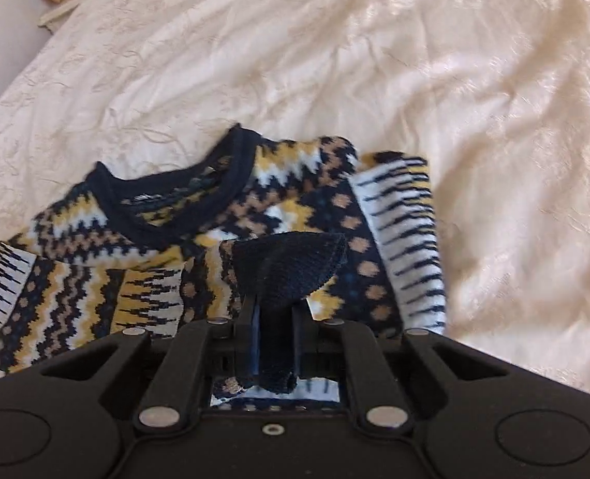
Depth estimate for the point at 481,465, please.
roughly 4 cm
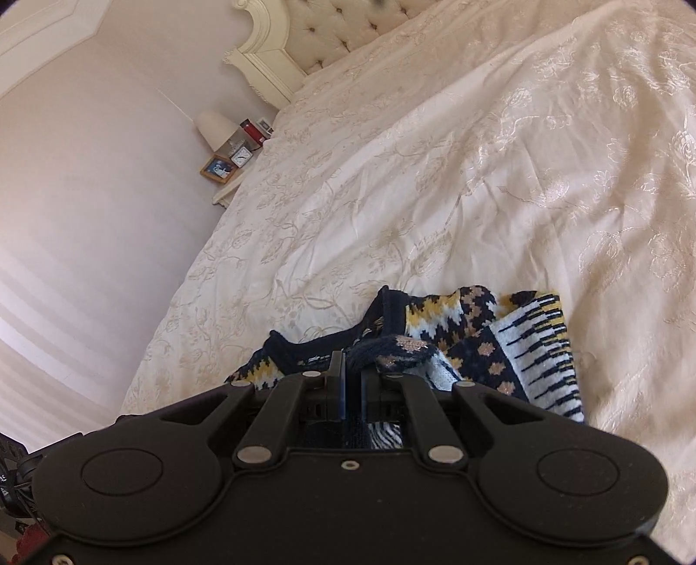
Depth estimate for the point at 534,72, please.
roughly 39 cm
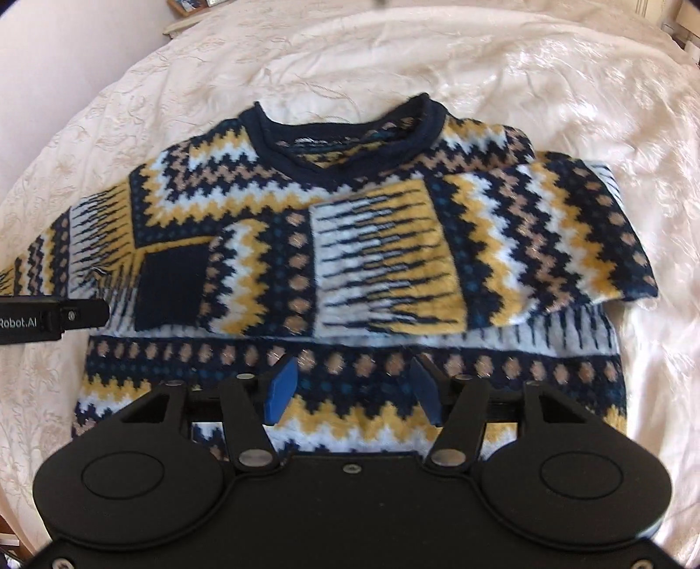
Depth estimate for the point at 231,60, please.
roughly 42 cm
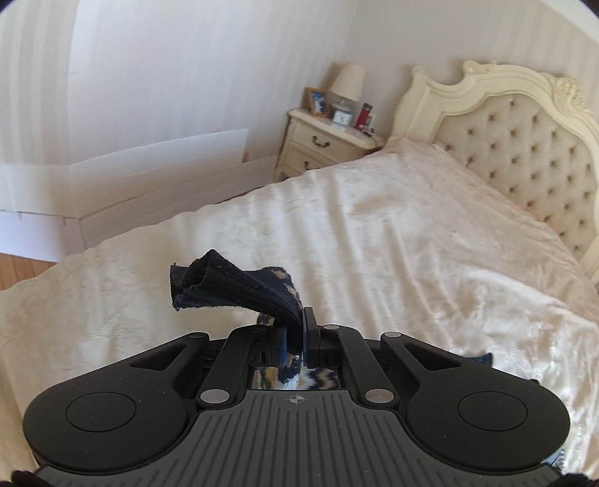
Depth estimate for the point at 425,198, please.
roughly 89 cm
